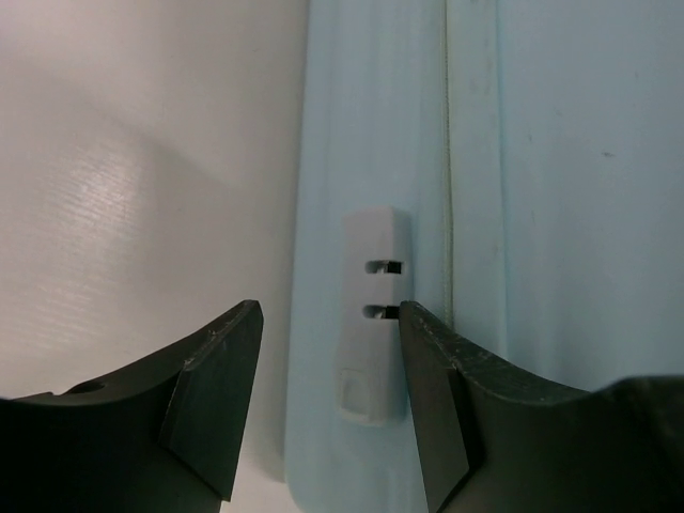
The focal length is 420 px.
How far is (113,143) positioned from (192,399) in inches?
5.42

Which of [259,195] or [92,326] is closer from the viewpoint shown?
[92,326]

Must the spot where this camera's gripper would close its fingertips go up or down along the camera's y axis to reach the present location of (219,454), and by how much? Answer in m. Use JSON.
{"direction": "down", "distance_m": 0.032}

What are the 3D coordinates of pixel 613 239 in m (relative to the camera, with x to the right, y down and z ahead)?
(0.074, -0.006, 0.114)

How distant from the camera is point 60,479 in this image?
52mm

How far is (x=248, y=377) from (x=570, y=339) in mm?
97

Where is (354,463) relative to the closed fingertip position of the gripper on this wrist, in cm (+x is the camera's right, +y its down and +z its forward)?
(0.9, 5.8, 0.4)

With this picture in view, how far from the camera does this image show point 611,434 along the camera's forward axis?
3.8cm

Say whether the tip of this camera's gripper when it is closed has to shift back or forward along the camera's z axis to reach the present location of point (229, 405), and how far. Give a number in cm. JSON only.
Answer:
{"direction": "back", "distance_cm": 3.8}

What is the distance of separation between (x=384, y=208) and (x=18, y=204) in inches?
5.30

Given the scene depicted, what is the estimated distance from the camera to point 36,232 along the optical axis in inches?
6.14

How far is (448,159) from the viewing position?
145mm

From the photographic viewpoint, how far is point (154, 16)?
0.631 ft

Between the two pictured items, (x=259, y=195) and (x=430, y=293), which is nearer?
(x=430, y=293)

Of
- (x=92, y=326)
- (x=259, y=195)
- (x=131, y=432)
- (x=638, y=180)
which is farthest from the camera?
(x=259, y=195)

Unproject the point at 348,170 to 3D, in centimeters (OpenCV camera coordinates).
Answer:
(0.2, -3.9, 17.5)

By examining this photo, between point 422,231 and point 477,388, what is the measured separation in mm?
84

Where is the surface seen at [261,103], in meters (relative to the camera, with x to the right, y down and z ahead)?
(-0.046, -0.088, 0.230)

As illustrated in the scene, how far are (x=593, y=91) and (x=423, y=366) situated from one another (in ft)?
0.311

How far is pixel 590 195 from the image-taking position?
11.9 centimetres

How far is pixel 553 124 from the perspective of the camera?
0.127 m

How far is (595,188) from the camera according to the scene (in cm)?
11.8

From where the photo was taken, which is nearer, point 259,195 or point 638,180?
point 638,180

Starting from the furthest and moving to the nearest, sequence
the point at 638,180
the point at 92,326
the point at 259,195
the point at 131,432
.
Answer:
the point at 259,195, the point at 92,326, the point at 638,180, the point at 131,432

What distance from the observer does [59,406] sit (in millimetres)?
47

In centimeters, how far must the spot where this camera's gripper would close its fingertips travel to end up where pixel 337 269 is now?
2.6

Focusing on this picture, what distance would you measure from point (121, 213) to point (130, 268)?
0.024m
